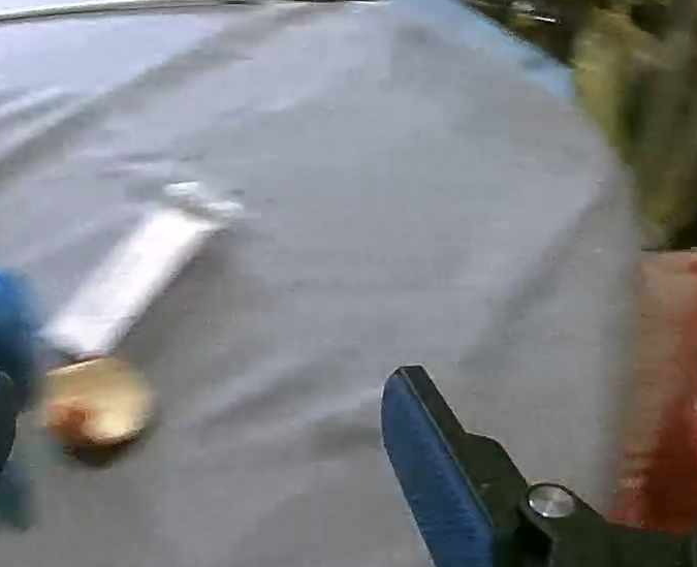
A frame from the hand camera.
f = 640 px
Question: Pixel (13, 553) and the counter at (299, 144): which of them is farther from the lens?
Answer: The counter at (299, 144) is further away.

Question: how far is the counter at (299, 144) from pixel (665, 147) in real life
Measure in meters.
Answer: Approximately 0.517 meters.

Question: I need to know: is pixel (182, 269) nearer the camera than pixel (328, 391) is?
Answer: no

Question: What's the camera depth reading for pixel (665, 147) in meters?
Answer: It's roughly 0.699 meters from the lens.

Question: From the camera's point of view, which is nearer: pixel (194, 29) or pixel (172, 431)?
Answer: pixel (172, 431)

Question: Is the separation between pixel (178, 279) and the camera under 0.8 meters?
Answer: yes

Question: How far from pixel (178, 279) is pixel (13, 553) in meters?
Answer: 0.176 meters

